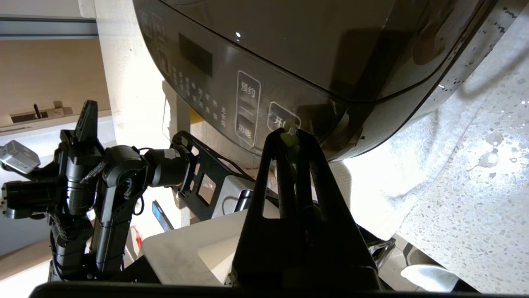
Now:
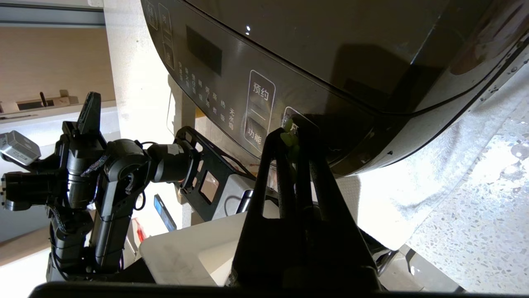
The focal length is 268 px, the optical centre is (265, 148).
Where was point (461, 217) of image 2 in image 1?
[445, 203]
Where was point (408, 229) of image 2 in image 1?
[397, 218]
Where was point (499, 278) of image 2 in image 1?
[483, 259]
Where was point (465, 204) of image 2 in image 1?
[448, 191]
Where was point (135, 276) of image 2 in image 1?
[137, 273]
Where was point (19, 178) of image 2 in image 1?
[19, 186]
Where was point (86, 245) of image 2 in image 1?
[86, 252]
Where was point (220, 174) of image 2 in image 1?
[216, 176]
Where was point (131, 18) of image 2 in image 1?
[124, 27]
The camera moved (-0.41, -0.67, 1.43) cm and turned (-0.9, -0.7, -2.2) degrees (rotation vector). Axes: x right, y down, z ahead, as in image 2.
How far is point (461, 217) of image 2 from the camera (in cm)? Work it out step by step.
In image 1: (445, 203)
Lens distortion: small
Corrected for the turn = (445, 203) rotated by (0.9, 0.7, 2.2) degrees = (447, 206)
Parallax in x = 447 - 461 = -14 px
Pixels from centre = 447 - 265 = 182 px
Depth = (focal length · move right - pixels from centre · move ahead) / parallax = (268 · (-0.41) - 182 · 1.43) / (-14) = (-109.88 - 260.26) / (-14) = -370.14 / (-14) = 26.4 cm
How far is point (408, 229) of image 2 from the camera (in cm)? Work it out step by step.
In image 1: (397, 218)
Lens distortion: small
Corrected for the turn = (397, 218) rotated by (0.9, 0.7, 2.2) degrees = (398, 219)
Parallax in x = 398 - 408 = -10 px
Pixels from centre = 398 - 265 = 133 px
Depth = (focal length · move right - pixels from centre · move ahead) / parallax = (268 · (-0.41) - 133 · 1.43) / (-10) = (-109.88 - 190.19) / (-10) = -300.07 / (-10) = 30.0 cm
